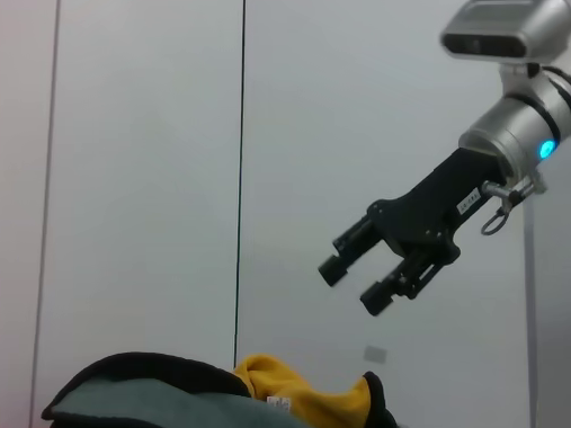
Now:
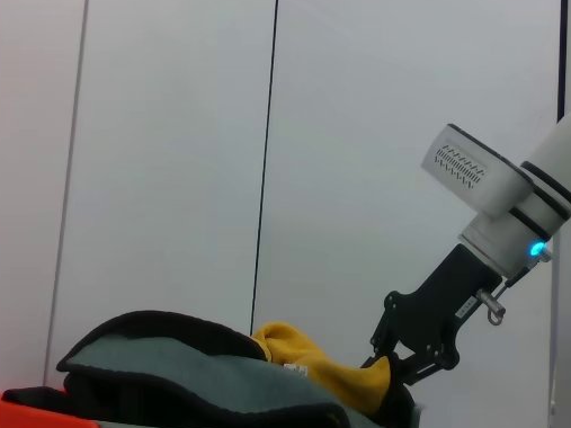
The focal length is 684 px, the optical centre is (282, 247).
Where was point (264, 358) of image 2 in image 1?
[247, 394]
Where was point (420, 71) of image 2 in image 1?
[387, 96]
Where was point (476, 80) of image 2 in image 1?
[442, 103]
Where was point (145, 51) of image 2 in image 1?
[116, 94]
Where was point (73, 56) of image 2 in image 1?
[45, 106]
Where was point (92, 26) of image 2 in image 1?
[63, 74]
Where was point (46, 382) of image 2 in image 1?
out of view
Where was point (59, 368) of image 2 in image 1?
[44, 417]
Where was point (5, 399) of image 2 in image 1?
out of view
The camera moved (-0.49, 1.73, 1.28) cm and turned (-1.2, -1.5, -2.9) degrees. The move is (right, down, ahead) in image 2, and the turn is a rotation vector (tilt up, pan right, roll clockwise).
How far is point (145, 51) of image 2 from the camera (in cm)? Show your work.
Match in image 1: (116, 94)
Lens distortion: small
Without the rotation = (116, 94) rotated by (1.2, 1.5, 2.9) degrees = (142, 72)
Shift in y = 72 - 51 = 21 px
Pixels from centre = 72 - 247 = -175 px
Depth = (focal length · move down - pixels from centre · move ahead) / shift = (684 · 1.73 - (-175) · 1.28) / 21 = (1183.32 - (-224)) / 21 = 1407.32 / 21 = 67.0 cm
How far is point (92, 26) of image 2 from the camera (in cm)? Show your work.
Match in image 1: (63, 74)
Lens distortion: small
Without the rotation = (63, 74) rotated by (1.2, 1.5, 2.9) degrees = (91, 50)
Shift in y = 50 - 26 = 24 px
Pixels from centre = 50 - 247 = -197 px
Depth = (focal length · move down - pixels from centre · move ahead) / shift = (684 · 1.73 - (-197) · 1.28) / 24 = (1183.32 - (-252.16)) / 24 = 1435.48 / 24 = 59.8 cm
